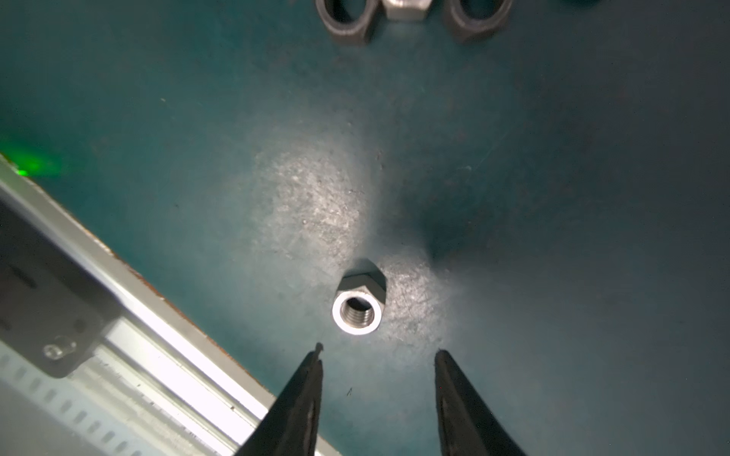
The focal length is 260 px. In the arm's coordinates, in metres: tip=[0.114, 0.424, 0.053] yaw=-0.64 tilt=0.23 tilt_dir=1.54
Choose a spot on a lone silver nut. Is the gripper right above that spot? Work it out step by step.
Lone silver nut: pixel (357, 312)
Where the gripper would land: (381, 316)
Gap right in the image ≈ -0.012 m
Gap up in the image ≈ -0.003 m
Image right, in the arm's axes = (cos(yaw), sin(yaw)) = (cos(-0.64), sin(-0.64)) = (0.802, -0.597)
Image up, in the arm's axes = (-sin(yaw), cos(yaw)) = (0.597, 0.802)
Move = gap right · image right + gap up · image up = -0.012 · (0.802, -0.597) + (-0.003) · (0.597, 0.802) = (-0.011, 0.005) m
Goal = tip + move = (0.114, 0.424) + (-0.011, 0.005) = (0.103, 0.429) m
Distance to move = √((-0.011)² + 0.005²) = 0.012 m
Lined up (within 0.02 m)? 0.012 < 0.02, so yes
